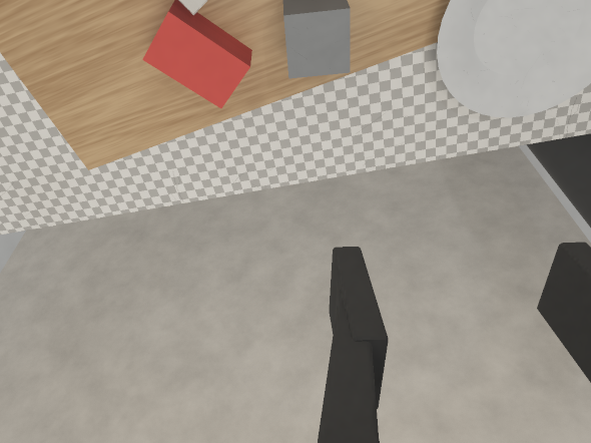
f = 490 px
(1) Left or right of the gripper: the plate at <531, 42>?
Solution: Right, no doubt.
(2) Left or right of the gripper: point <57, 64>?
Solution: Left, no doubt.
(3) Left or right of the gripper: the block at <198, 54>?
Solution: Left, no doubt.
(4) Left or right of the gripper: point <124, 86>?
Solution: Left, no doubt.
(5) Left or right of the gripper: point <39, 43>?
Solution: Left, no doubt.
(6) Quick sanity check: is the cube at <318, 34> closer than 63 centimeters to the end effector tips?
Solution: Yes
